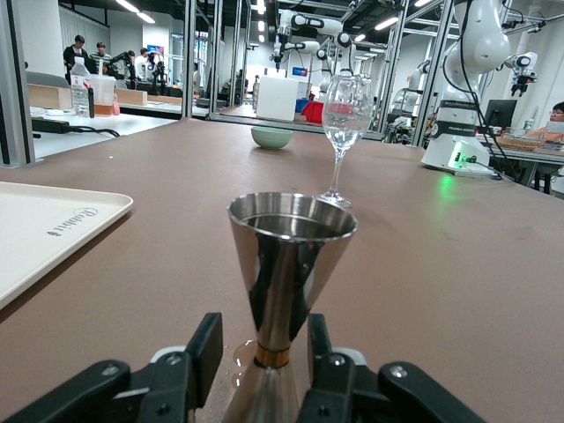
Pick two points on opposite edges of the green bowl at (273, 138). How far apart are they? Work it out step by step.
Actual size ~ 11.5 cm
Opposite edges: (252, 135), (288, 141)
Apparent size = sqrt((288 - 252)**2 + (141 - 135)**2) = 36 px
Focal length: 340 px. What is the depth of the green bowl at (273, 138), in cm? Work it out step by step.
Depth = focal length * actual size / apparent size = 340 * 11.5 / 36 = 108.6 cm
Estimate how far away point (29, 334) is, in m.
0.21
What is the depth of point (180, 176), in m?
0.61
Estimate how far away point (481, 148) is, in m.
1.05
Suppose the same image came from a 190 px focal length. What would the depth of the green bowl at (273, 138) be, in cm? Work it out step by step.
Depth = focal length * actual size / apparent size = 190 * 11.5 / 36 = 60.7 cm
